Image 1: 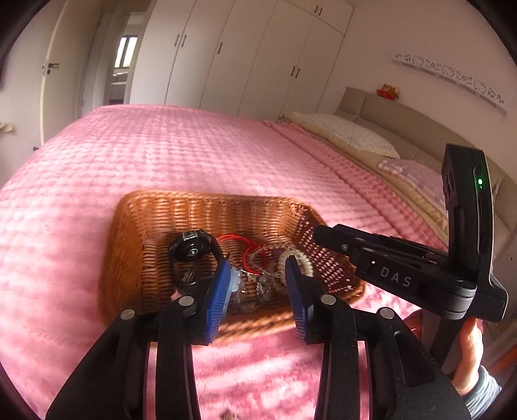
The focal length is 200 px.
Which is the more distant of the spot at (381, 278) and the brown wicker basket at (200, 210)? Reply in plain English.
Of the spot at (381, 278) and the brown wicker basket at (200, 210), the camera is farther from the brown wicker basket at (200, 210).

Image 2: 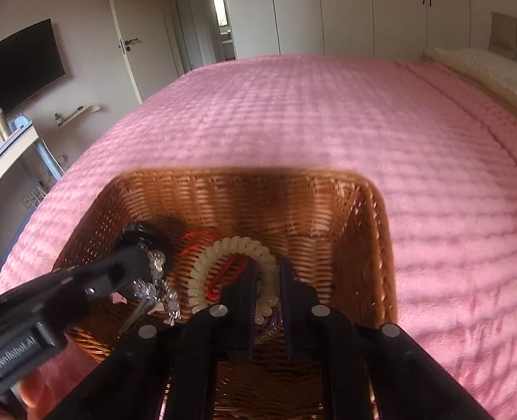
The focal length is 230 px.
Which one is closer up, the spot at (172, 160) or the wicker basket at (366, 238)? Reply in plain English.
Of the spot at (172, 160) and the wicker basket at (366, 238), nearest the camera position is the wicker basket at (366, 238).

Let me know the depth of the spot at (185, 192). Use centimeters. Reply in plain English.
The spot at (185, 192) sits 23.4 cm from the camera.

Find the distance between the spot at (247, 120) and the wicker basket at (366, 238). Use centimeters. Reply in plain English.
The wicker basket at (366, 238) lies at a distance from the spot at (247, 120) of about 34.1 cm.

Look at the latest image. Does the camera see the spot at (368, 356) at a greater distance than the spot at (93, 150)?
No.

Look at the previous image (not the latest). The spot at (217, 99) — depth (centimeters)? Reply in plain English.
The distance between the camera and the spot at (217, 99) comes out to 170.4 cm.

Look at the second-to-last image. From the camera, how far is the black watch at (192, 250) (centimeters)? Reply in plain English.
The photo places the black watch at (192, 250) at a depth of 20.6 cm.

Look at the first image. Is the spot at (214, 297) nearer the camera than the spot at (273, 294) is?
Yes.

